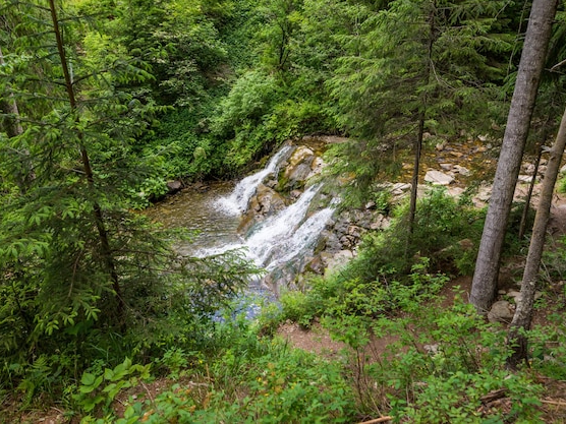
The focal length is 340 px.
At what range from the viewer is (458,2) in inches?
314

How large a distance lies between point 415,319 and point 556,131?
14.7 feet

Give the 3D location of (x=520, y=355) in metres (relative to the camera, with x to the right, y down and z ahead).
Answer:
(2.65, 1.60, 3.81)

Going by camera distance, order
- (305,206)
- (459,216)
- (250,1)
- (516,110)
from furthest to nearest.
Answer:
(250,1)
(305,206)
(459,216)
(516,110)

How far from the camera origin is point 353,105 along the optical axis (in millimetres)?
6071

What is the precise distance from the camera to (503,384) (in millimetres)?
2599

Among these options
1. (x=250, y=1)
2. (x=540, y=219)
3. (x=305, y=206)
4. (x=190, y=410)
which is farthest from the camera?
(x=250, y=1)

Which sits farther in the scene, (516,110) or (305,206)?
(305,206)

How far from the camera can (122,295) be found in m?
3.91

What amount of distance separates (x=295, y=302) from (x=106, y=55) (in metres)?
5.72

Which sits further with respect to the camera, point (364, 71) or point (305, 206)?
point (305, 206)

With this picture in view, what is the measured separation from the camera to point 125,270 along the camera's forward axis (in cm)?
401

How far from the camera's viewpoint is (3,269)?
350cm

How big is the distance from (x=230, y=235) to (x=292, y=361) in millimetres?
8658

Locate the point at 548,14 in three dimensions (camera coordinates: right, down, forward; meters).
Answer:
(3.04, -2.27, 3.92)

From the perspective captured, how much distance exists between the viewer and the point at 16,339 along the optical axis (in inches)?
138

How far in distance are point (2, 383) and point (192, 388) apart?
1869 millimetres

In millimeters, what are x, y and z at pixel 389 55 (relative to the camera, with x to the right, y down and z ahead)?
(1856, -2739, 5948)

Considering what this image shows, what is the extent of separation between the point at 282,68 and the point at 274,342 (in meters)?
14.8

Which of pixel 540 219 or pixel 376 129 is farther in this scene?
pixel 376 129

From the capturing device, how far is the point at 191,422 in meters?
2.47

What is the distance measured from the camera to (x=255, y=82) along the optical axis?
16.2 meters

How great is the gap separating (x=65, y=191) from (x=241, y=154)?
510 inches
